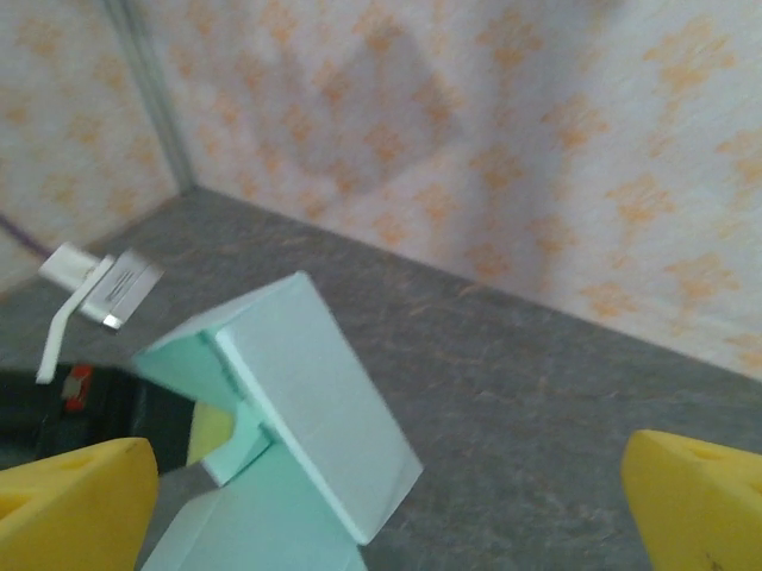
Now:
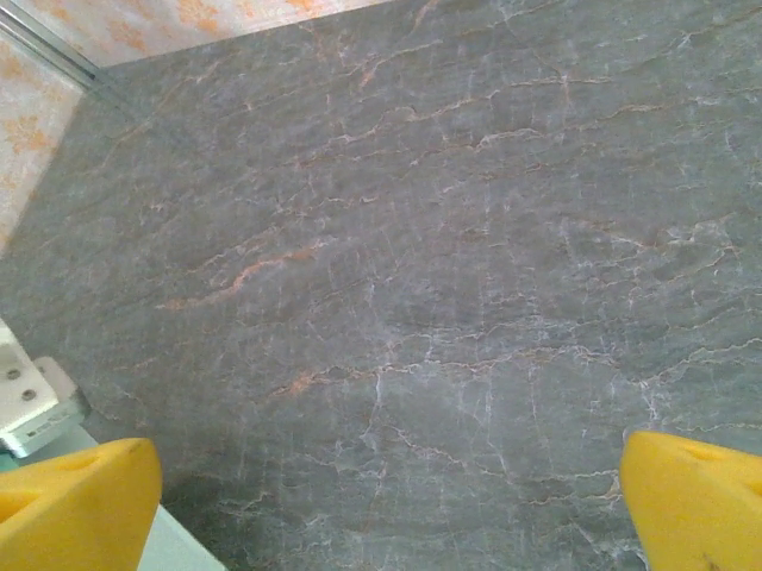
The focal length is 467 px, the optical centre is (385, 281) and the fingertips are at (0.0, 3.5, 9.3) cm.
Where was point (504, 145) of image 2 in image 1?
[495, 403]
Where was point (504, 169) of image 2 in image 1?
[490, 419]
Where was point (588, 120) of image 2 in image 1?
[550, 414]
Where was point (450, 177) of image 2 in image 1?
[454, 407]
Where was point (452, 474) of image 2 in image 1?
out of view
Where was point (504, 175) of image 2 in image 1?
[489, 423]
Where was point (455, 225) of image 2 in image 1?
[449, 441]
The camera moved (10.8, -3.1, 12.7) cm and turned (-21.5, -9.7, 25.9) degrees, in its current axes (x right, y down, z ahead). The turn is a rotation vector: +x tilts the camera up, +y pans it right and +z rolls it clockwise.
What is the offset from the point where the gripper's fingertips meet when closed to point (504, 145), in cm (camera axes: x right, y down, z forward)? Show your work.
Match in image 1: (495, 403)
Lens distortion: small
With the camera's turn undone = (495, 403) rotated by (21.5, 9.7, -25.9) degrees = (585, 150)
Shift in x = 585 - 504 = 81 px
Pixels from centre = 585 - 385 = 200 px
Depth = (focal length * move right - pixels from centre * move ahead) / shift = (467 * 10.8 - 200 * 12.7) / 81 = (5043.6 - 2540) / 81 = 2503.6 / 81 = 30.9 cm
Right of the camera = (x - centre x) * depth / focal length = (504 - 385) * 30.9 / 467 = 7.9 cm
Down from the camera = (y - centre y) * depth / focal length = (145 - 281) * 30.9 / 467 = -9.0 cm
Offset = (right, down, depth) - fingertips = (7.9, -9.0, 30.9) - (0.0, 3.5, 9.3) = (7.9, -12.5, 21.6) cm
Is that point where the fingertips would close? no
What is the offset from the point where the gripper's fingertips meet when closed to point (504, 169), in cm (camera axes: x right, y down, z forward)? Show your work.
Match in image 1: (490, 419)
Lens distortion: small
With the camera's turn undone = (490, 419) rotated by (21.5, 9.7, -25.9) degrees = (585, 168)
Shift in x = 585 - 504 = 81 px
Pixels from centre = 585 - 385 = 200 px
Depth = (focal length * move right - pixels from centre * move ahead) / shift = (467 * 10.8 - 200 * 12.7) / 81 = (5043.6 - 2540) / 81 = 2503.6 / 81 = 30.9 cm
Right of the camera = (x - centre x) * depth / focal length = (504 - 385) * 30.9 / 467 = 7.9 cm
Down from the camera = (y - centre y) * depth / focal length = (169 - 281) * 30.9 / 467 = -7.4 cm
Offset = (right, down, depth) - fingertips = (7.9, -7.4, 30.9) - (0.0, 3.5, 9.3) = (7.9, -10.9, 21.6) cm
Is that point where the fingertips would close? no
